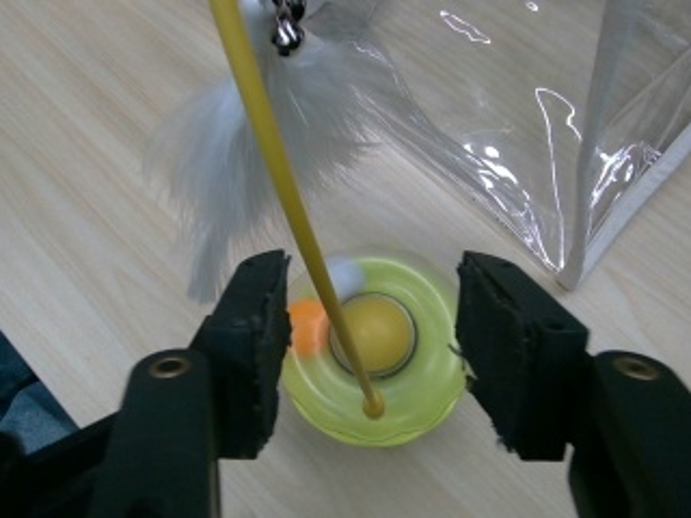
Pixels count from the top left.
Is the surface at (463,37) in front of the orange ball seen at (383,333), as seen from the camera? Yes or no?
no
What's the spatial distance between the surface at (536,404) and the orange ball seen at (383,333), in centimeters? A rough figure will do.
Around 12 centimeters.
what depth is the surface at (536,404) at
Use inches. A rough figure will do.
I'd estimate 3 inches.
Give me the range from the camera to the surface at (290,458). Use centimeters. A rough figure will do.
Somewhere near 23 centimeters.
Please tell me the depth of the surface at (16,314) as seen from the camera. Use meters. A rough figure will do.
The depth is 0.25 meters.
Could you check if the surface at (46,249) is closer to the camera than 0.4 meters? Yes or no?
yes
